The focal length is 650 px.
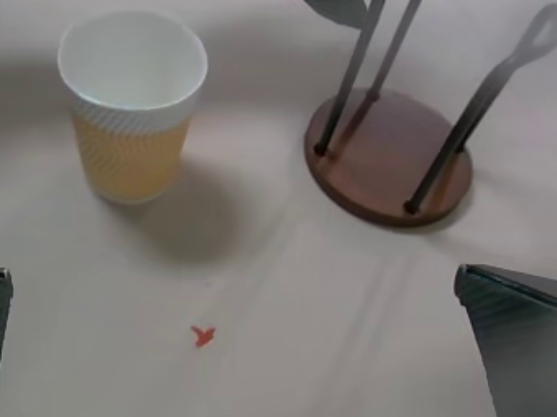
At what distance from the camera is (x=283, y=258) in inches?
14.07

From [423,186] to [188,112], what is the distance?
0.473 ft

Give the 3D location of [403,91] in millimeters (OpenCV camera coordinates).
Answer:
(82, -77, 452)

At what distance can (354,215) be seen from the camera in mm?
387

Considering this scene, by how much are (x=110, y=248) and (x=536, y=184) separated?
259 millimetres

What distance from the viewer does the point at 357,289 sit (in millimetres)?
356

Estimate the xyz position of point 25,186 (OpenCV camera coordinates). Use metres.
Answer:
(-0.142, -0.013, 0.353)

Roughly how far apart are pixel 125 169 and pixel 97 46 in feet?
0.223

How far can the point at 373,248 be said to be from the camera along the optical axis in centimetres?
37.4

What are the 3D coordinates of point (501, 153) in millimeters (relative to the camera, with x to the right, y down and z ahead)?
(138, -34, 435)

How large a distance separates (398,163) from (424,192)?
0.031m

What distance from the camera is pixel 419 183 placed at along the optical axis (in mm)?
405

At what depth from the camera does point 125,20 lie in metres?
0.342

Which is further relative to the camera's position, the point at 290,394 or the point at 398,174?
the point at 398,174

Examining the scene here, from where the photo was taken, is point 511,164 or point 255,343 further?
point 511,164

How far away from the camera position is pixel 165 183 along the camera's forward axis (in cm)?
36.4

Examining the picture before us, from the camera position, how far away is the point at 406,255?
1.235 feet

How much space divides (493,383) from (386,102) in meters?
0.357

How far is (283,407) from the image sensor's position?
0.309 meters

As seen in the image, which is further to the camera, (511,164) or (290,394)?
(511,164)

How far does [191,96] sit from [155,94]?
0.061 meters
